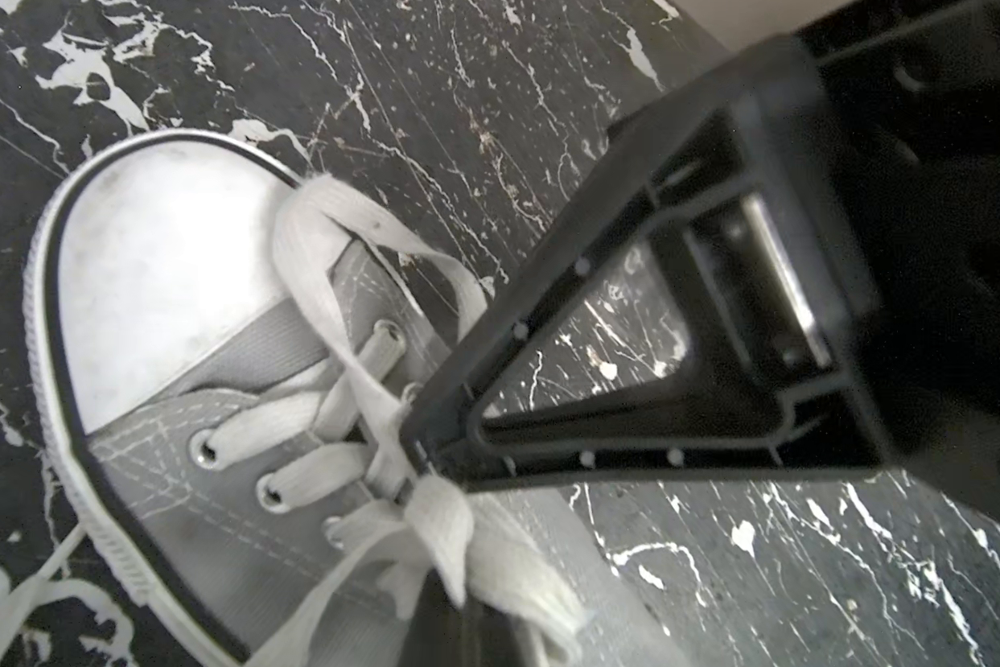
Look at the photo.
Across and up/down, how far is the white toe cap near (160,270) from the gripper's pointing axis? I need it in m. Move 0.065 m to the left and 0.039 m up.
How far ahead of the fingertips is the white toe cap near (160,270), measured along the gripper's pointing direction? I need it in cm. 4.2 cm along the approach axis.
